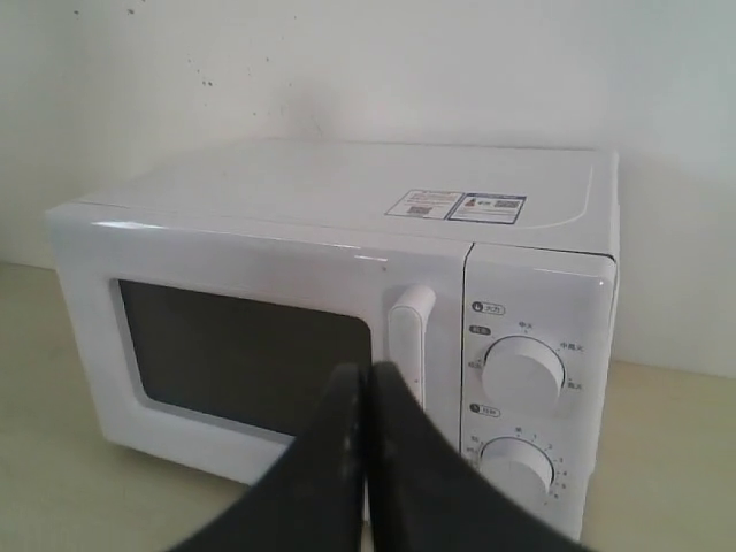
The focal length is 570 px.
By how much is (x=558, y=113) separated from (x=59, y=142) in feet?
2.451

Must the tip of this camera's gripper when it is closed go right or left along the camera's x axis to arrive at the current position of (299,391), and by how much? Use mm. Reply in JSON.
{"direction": "left", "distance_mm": 52}

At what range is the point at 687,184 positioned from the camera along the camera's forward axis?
1.888ft

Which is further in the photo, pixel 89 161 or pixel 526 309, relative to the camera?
pixel 89 161

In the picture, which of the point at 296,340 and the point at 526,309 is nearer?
the point at 526,309

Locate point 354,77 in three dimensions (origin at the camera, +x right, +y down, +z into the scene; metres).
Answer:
(-0.013, -0.204, 0.665)

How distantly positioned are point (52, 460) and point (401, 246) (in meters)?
0.445

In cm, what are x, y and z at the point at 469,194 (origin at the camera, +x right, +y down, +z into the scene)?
(8.3, -4.5, 44.9)

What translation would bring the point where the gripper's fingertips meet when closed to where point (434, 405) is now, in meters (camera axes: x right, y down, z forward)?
(0.047, 0.073, 0.267)

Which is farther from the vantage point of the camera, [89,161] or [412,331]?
[89,161]

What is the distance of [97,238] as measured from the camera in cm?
45.7

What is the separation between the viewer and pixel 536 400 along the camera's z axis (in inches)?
13.15

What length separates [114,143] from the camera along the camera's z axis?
2.803 feet

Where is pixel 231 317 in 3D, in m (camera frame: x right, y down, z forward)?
(-0.105, 0.052, 0.443)

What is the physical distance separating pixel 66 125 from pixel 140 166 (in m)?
0.142

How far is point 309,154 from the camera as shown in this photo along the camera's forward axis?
2.046ft

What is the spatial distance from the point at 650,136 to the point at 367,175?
0.290m

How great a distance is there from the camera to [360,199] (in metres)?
0.455

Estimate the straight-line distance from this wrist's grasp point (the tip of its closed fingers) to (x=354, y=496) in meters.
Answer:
0.046

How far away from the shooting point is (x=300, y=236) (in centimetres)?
38.9

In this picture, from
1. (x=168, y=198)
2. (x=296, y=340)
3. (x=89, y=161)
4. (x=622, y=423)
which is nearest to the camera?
(x=296, y=340)

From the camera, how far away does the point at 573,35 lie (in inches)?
22.03

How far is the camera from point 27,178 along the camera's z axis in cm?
96.4

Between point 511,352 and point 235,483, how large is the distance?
0.322m

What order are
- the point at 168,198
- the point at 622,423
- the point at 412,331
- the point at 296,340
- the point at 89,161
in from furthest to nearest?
the point at 89,161 → the point at 622,423 → the point at 168,198 → the point at 296,340 → the point at 412,331

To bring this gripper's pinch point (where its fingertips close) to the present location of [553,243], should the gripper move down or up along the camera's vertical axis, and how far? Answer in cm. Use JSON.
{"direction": "up", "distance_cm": 3.7}

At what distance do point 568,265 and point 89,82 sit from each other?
2.499 feet
